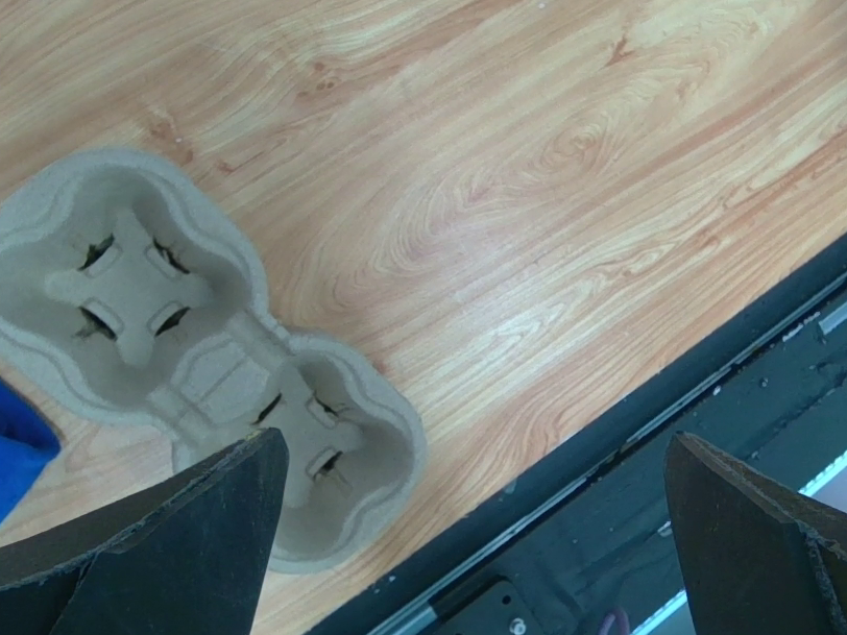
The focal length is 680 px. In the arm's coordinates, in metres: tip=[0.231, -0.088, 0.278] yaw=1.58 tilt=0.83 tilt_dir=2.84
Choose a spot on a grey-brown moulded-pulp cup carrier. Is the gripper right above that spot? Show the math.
Grey-brown moulded-pulp cup carrier: at (114, 281)
Spot straight below the gripper: (353, 369)
Error right in the image: about -0.109 m
Error up in the image: about 0.042 m
Image right, in the arm's axes = (cos(yaw), sin(yaw)) = (cos(1.58), sin(1.58)) = (-0.009, 1.000)
Image up, in the arm's axes = (-sin(yaw), cos(yaw)) = (-1.000, -0.009)
Move = error right * image right + error up * image up = -0.109 * (-0.009, 1.000) + 0.042 * (-1.000, -0.009) = (-0.041, -0.109) m
Goal = tip + move = (0.231, -0.088) + (-0.041, -0.109) = (0.190, -0.197) m
Distance to move = sqrt((-0.041)^2 + (-0.109)^2) = 0.116 m
Lined up (within 0.02 m)? 0.116 >= 0.02, so no
